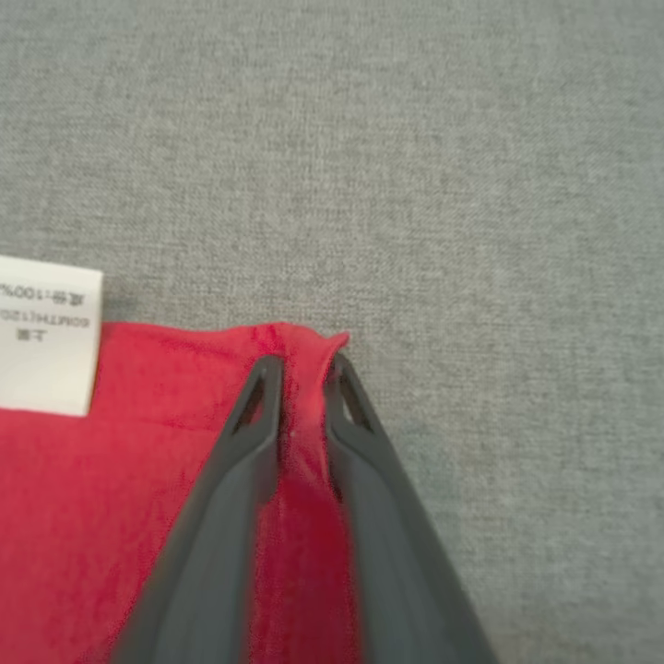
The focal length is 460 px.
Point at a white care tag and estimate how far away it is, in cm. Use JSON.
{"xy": [28, 301], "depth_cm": 9.0}
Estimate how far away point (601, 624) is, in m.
0.090
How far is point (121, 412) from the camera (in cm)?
9.7
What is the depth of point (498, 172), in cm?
11.7
